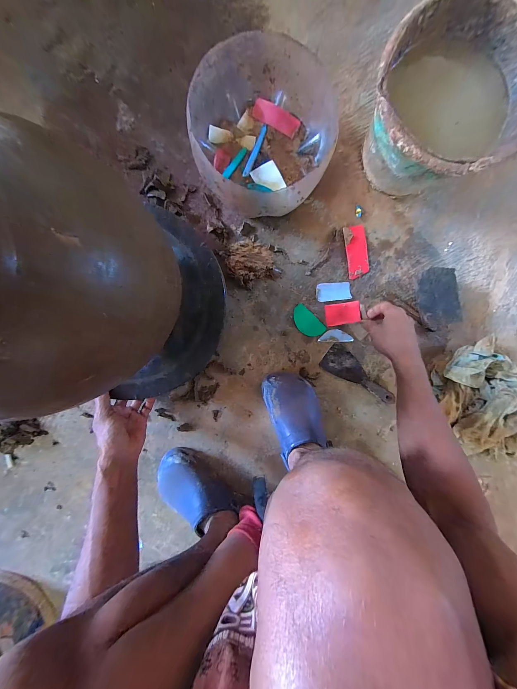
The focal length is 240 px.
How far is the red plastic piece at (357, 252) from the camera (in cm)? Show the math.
Edges: (353, 225), (360, 277)
True span ≈ 11.5 cm
Apparent span = √((360 - 353)² + (277 - 225)²) = 52 px
Depth = focal length · true span / apparent span = 240 · 11.5 / 52 = 53.1 cm
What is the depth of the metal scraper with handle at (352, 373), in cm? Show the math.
Edges: (329, 348), (393, 402)
True span ≈ 18.7 cm
Apparent span = √((393 - 329)² + (402 - 348)²) = 84 px
Depth = focal length · true span / apparent span = 240 · 18.7 / 84 = 53.4 cm
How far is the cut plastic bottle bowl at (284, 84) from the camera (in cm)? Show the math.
Edges: (261, 30), (261, 216)
True span ≈ 34.2 cm
Apparent span = 216 - 30 = 186 px
Depth = focal length · true span / apparent span = 240 · 34.2 / 186 = 44.1 cm
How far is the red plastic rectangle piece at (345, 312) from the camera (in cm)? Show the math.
Edges: (324, 316), (360, 311)
True span ≈ 8.0 cm
Apparent span = √((360 - 324)² + (316 - 311)²) = 36 px
Depth = focal length · true span / apparent span = 240 · 8.0 / 36 = 53.3 cm
